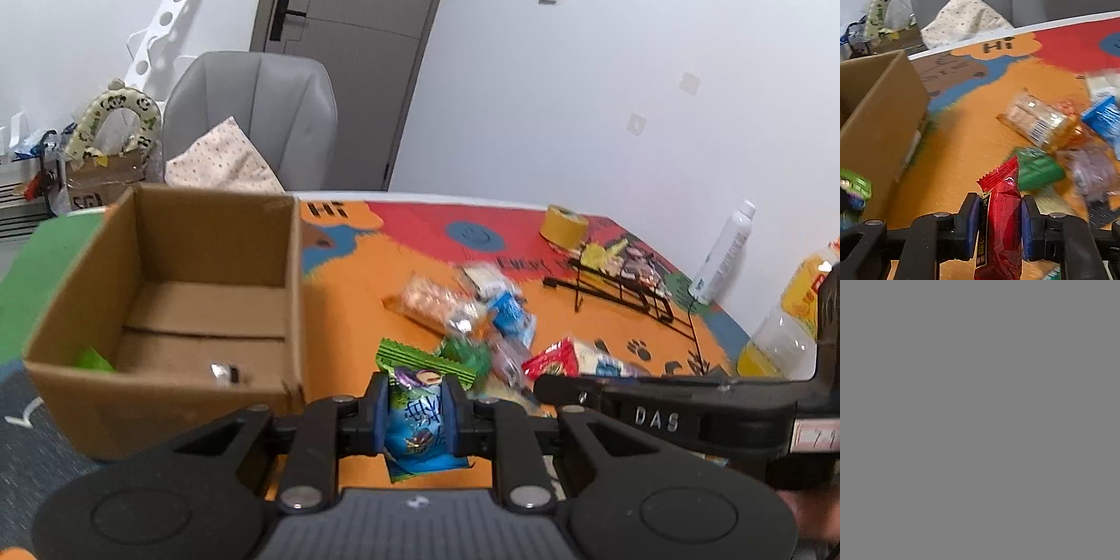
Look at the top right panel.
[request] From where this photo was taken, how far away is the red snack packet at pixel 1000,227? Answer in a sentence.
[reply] Looking through the camera, the red snack packet at pixel 1000,227 is about 4.8 inches away.
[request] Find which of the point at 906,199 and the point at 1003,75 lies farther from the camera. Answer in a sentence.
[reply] Ranking the point at 906,199 and the point at 1003,75 by depth, the farther comes out as the point at 1003,75.
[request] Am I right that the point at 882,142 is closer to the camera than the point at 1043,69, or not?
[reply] Yep.
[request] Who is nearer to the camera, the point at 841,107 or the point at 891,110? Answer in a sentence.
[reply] Measured from the camera, the closer of the point at 841,107 and the point at 891,110 is the point at 891,110.
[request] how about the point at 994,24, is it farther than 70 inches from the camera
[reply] Nope.
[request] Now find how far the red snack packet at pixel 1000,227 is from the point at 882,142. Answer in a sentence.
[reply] Between the point at 882,142 and the red snack packet at pixel 1000,227, the distance is 8.0 inches.
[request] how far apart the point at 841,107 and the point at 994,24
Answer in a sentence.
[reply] From the point at 841,107 to the point at 994,24 it is 27.6 inches.
